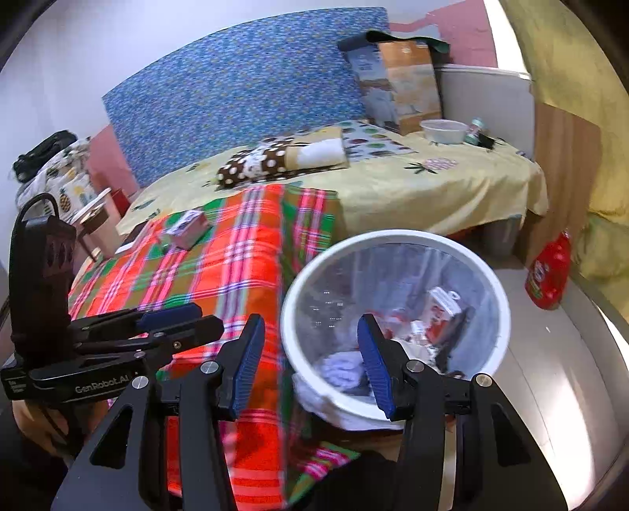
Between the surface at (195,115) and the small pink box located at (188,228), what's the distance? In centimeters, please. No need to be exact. 124 cm
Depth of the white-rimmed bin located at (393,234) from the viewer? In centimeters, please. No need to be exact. 31 cm
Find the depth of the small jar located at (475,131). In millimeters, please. 736 mm
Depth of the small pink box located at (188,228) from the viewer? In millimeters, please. 393 mm
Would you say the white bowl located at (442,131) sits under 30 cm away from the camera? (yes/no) No
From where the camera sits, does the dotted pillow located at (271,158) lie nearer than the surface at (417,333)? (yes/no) No
